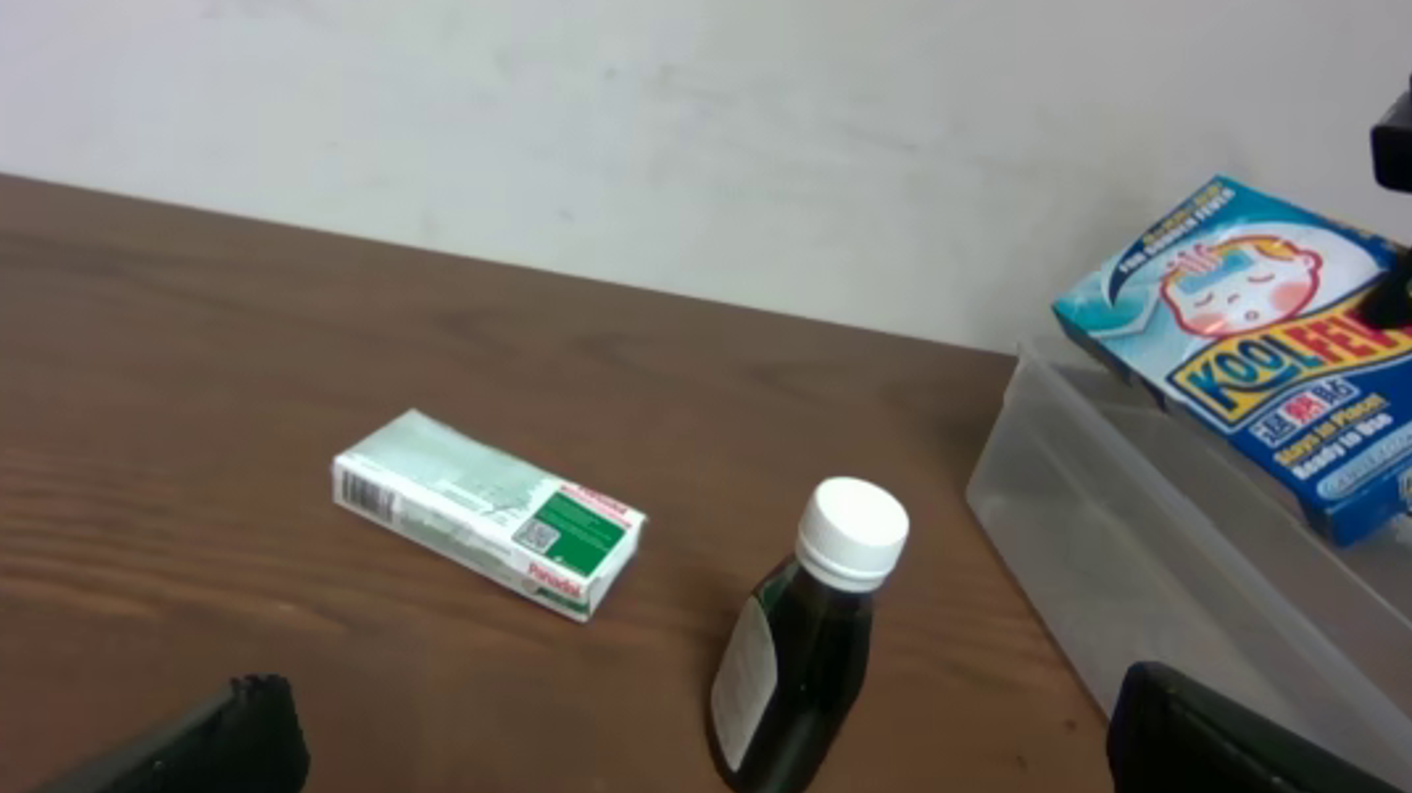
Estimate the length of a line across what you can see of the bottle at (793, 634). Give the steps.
Actual size ~ 4.2 cm
Endpoints: (740, 613), (865, 663)
Size in pixels = sqrt((865 - 740)**2 + (663 - 613)**2) = 135 px
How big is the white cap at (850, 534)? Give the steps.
Actual size ~ 3.4 cm
Endpoints: (826, 584), (876, 485)
Size in pixels = sqrt((876 - 826)**2 + (584 - 485)**2) = 111 px
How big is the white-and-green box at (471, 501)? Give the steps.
Actual size ~ 12.3 cm
Endpoints: (353, 447), (618, 570)
Size in pixels = sqrt((618 - 353)**2 + (570 - 447)**2) = 292 px
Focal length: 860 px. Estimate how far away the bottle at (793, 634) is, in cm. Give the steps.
Depth = focal length * actual size / size in pixels = 860 * 4.2 / 135 = 26.8 cm
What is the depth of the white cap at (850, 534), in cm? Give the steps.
Depth = focal length * actual size / size in pixels = 860 * 3.4 / 111 = 26.3 cm
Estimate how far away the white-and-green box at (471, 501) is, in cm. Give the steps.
Depth = focal length * actual size / size in pixels = 860 * 12.3 / 292 = 36.2 cm
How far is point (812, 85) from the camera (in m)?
0.554
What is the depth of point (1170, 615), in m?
0.348
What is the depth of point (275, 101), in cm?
53.0
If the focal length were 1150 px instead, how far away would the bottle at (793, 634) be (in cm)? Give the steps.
Depth = focal length * actual size / size in pixels = 1150 * 4.2 / 135 = 35.8 cm
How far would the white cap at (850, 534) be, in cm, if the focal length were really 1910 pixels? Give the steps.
Depth = focal length * actual size / size in pixels = 1910 * 3.4 / 111 = 58.5 cm
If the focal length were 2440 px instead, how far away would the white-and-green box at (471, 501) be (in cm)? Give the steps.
Depth = focal length * actual size / size in pixels = 2440 * 12.3 / 292 = 102.8 cm
